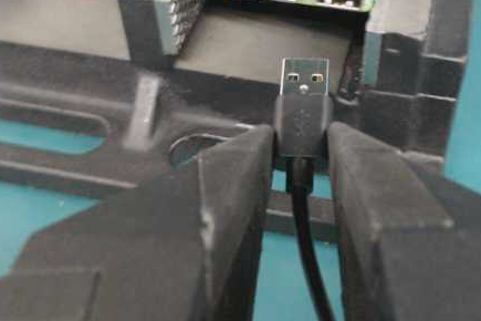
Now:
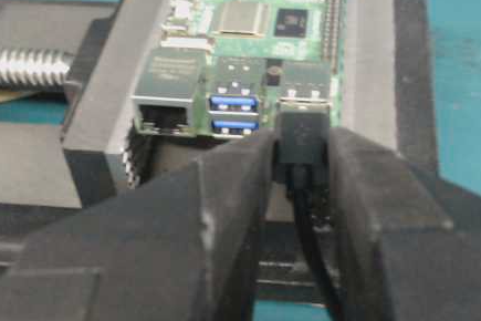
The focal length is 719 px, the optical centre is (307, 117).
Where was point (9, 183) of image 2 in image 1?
[67, 33]
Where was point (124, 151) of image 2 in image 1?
[172, 1]
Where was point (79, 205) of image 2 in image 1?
[127, 57]
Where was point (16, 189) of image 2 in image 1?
[73, 39]
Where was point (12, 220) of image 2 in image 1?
[67, 68]
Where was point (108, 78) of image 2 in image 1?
out of view
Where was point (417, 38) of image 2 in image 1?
out of view
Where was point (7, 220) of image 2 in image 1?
[62, 68]
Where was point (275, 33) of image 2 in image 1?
out of view
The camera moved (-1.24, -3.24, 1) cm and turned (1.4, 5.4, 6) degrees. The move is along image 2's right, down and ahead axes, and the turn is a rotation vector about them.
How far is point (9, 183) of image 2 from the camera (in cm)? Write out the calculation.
In image 1: (67, 33)
Lens distortion: small
Without the rotation = (67, 33) rotated by (-1.4, -5.4, -6) degrees = (-17, 78)
Parallax in y = 78 − 183 = -105 px
Pixels from centre = 78 − 117 = -39 px
Depth = (focal length × move down − pixels from centre × move ahead) / parallax = (719 × (-3.24) − (-39) × 1) / (-105) = (-2329.56 − (-39)) / (-105) = -2290.56 / (-105) = 21.8 cm
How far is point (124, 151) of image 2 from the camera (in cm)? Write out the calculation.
In image 1: (172, 1)
Lens distortion: small
Without the rotation = (172, 1) rotated by (-1.4, -5.4, -6) degrees = (90, 35)
Parallax in y = 35 − 151 = -116 px
Pixels from centre = 35 − 117 = -82 px
Depth = (focal length × move down − pixels from centre × move ahead) / parallax = (719 × (-3.24) − (-82) × 1) / (-116) = (-2329.56 − (-82)) / (-116) = -2247.56 / (-116) = 19.4 cm
